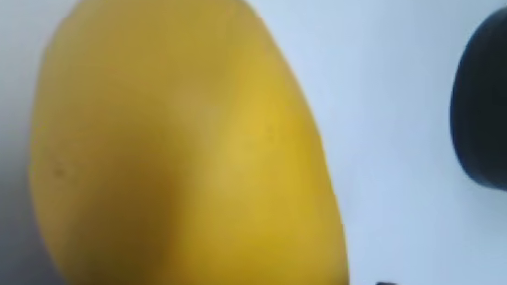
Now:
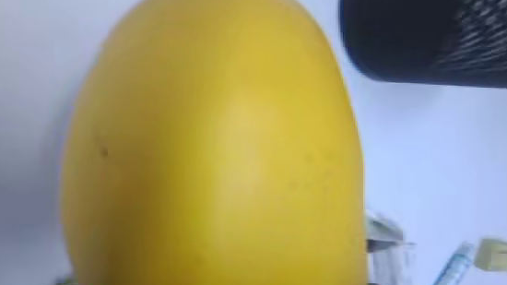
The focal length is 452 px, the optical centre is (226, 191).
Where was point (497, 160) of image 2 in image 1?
out of view
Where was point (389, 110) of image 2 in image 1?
[480, 221]
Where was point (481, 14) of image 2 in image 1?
out of view
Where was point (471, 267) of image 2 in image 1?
out of view
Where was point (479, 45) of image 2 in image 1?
out of view
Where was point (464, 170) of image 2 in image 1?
out of view
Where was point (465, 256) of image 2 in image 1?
out of view
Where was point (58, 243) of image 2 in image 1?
out of view
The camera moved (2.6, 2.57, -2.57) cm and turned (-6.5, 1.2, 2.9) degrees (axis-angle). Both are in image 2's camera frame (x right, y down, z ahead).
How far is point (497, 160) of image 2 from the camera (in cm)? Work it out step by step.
Same point in image 1: out of view, so can't triangulate
Depth by eye ≈ 29.3 cm
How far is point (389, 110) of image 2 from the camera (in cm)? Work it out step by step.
Same point in image 1: (480, 221)
Lens distortion: small
Without the rotation = (480, 221) rotated by (6.5, -1.2, -2.9) degrees = (468, 157)
Shift in x = 468 - 389 = 79 px
Pixels from centre = 468 - 226 = 242 px
Depth = (focal length * move right - pixels from centre * move ahead) / shift = (452 * 2.6 - 242 * (-2.57)) / 79 = (1175.2 - (-621.94)) / 79 = 1797.14 / 79 = 22.7 cm
